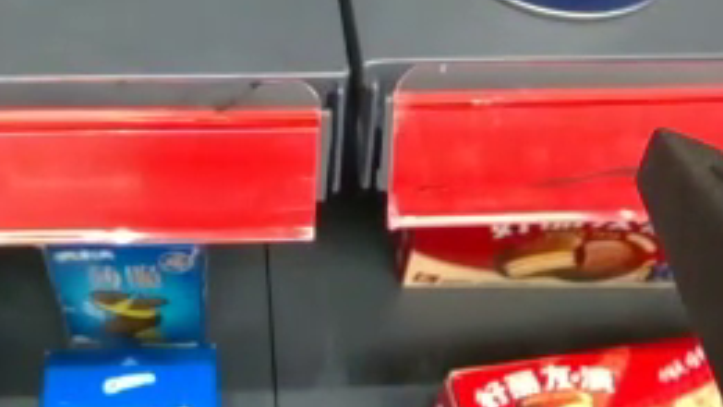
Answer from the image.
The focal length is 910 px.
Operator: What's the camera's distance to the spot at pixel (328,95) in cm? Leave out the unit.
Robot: 26
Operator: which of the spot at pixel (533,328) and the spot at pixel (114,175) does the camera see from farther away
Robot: spot at pixel (533,328)
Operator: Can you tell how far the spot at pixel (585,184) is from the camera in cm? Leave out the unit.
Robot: 28
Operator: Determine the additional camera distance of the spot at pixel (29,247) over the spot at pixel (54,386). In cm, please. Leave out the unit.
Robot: 18
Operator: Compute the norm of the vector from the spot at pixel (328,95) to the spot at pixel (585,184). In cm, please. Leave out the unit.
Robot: 8
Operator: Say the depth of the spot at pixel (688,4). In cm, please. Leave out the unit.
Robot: 29
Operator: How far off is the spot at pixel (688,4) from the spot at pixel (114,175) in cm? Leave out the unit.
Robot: 18
